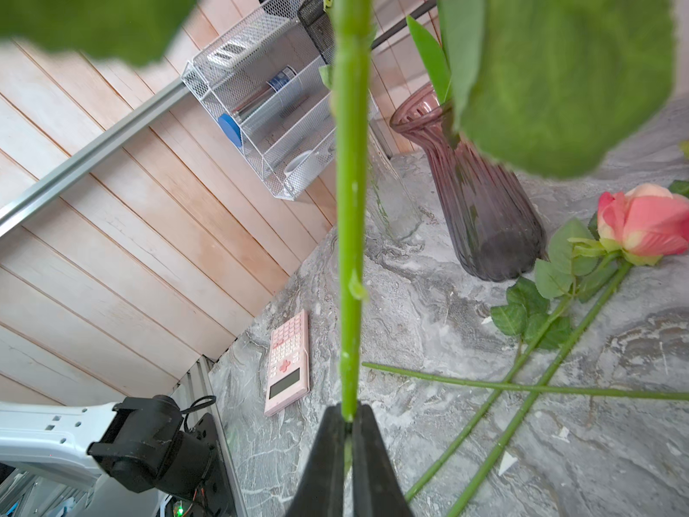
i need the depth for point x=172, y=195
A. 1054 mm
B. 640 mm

B. 640 mm

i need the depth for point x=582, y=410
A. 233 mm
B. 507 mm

A. 233 mm

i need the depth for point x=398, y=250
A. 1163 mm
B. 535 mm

B. 535 mm

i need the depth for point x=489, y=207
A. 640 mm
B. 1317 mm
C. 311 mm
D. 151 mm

C. 311 mm

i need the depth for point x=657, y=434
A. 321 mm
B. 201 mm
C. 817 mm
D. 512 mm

B. 201 mm

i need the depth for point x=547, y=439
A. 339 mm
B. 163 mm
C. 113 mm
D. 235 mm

D. 235 mm

